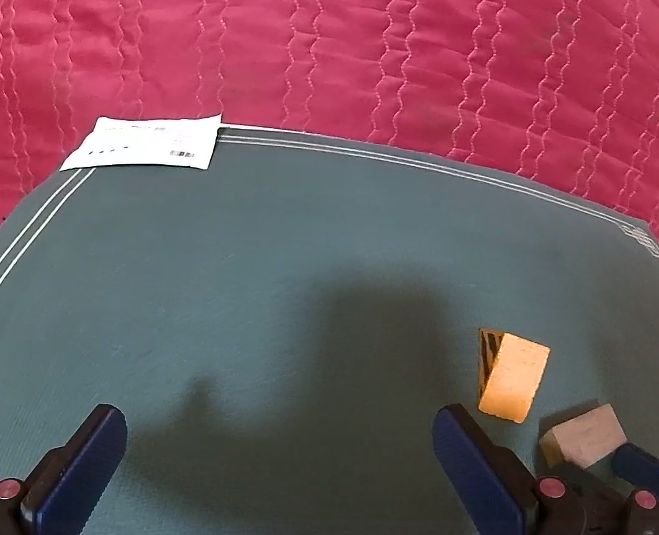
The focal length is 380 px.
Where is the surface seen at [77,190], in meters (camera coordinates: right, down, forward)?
(-0.210, -0.070, 0.267)

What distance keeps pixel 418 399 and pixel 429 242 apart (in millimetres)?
137

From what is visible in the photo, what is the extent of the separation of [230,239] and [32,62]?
418 mm

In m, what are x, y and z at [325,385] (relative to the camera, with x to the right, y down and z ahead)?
(-0.001, 0.056, 0.175)

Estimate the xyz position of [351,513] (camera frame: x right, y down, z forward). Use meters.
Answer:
(0.012, 0.097, 0.129)

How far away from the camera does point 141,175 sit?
0.967ft

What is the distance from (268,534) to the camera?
11.7 cm

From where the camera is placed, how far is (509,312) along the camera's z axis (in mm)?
239

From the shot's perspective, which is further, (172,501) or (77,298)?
(77,298)

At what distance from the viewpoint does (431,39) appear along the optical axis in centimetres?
36.1

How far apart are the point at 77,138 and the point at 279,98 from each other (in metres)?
0.272

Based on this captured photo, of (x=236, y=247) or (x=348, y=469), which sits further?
(x=236, y=247)

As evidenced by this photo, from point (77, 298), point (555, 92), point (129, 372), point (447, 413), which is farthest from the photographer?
point (555, 92)

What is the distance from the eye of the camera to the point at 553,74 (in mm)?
369

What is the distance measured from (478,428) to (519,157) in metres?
0.440

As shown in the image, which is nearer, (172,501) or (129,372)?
(172,501)

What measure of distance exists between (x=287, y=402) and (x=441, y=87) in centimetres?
38.3

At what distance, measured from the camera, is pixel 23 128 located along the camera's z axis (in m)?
0.385

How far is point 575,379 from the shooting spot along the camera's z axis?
7.97 inches

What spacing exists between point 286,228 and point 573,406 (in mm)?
224

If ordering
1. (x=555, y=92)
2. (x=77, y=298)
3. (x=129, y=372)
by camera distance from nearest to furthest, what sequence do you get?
(x=129, y=372) < (x=77, y=298) < (x=555, y=92)

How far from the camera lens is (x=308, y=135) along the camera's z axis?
1.325 ft

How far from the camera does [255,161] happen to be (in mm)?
337
